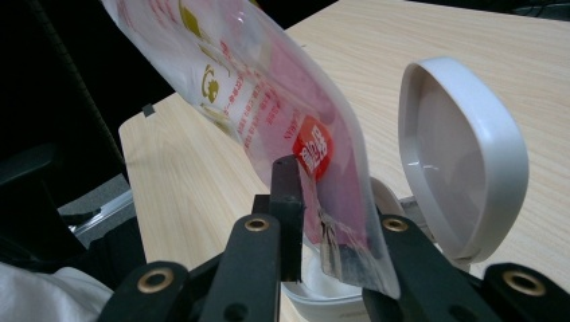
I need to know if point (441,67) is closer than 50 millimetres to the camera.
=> no
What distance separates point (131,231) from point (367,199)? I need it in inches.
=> ~19.3 inches
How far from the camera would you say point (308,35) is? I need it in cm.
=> ~58.8 centimetres
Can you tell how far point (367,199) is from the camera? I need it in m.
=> ~0.063 metres
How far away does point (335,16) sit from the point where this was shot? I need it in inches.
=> ~24.0 inches
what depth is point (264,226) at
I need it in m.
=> ~0.074 metres
